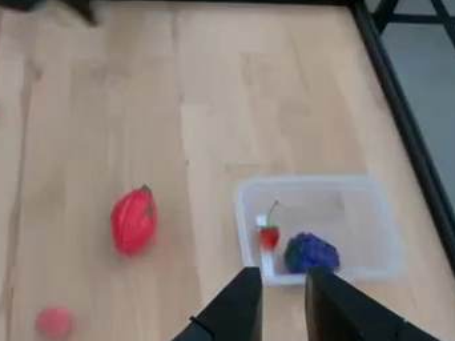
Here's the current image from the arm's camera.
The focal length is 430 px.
Input: Does the width of the red tomato at (133,213) exceed 1.3 in? Yes or no?
Output: yes
